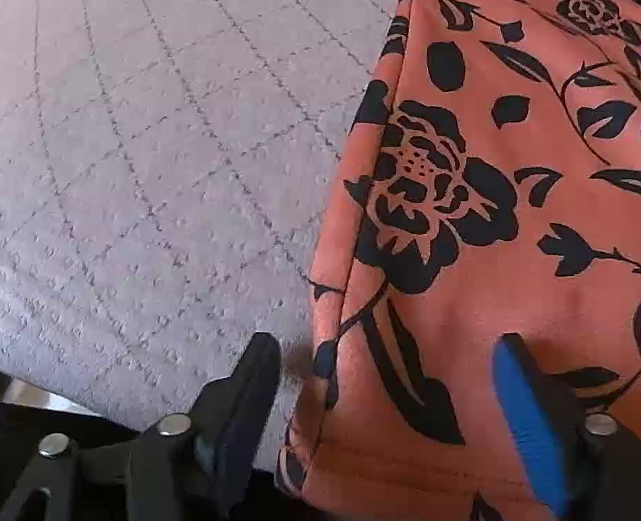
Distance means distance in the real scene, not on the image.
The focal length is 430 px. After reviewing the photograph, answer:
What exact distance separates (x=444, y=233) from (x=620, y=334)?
3.04 inches

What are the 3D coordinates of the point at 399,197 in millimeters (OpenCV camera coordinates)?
(27, -22, 145)

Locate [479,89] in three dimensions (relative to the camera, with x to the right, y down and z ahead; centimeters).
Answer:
(6.7, -7.3, 16.5)

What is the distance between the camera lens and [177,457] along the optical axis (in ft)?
0.240

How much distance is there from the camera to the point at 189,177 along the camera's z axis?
0.540 feet

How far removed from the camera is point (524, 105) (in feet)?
0.537

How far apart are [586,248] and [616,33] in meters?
0.172

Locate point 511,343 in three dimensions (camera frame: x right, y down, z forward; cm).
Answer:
(5.0, 2.3, 10.6)

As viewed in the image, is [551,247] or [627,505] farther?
[551,247]

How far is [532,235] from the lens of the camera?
14.2 cm

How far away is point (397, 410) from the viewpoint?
0.400 ft

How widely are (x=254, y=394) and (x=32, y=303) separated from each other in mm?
111

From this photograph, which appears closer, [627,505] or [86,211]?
[627,505]

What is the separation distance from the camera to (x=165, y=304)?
0.145m

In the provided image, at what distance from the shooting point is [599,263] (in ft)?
0.451

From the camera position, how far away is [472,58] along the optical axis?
0.172m

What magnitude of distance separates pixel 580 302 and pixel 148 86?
210mm

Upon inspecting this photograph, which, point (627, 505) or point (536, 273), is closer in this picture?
point (627, 505)

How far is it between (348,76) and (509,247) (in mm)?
107

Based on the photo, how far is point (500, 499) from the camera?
113 mm

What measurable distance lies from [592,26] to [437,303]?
8.26 inches
